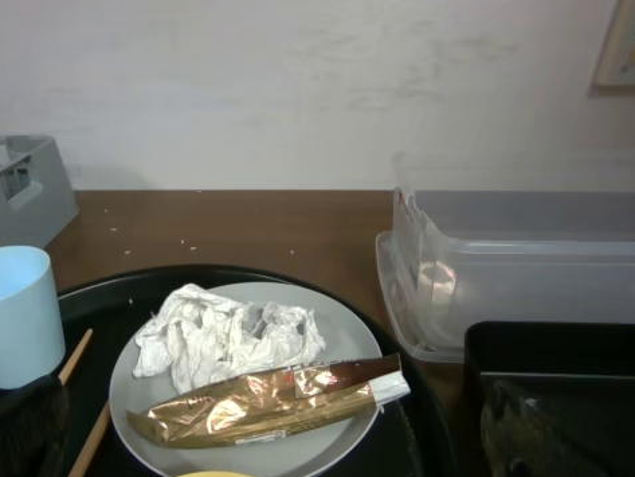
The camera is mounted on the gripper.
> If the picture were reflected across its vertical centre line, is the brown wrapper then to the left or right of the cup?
left
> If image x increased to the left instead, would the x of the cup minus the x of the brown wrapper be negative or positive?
positive
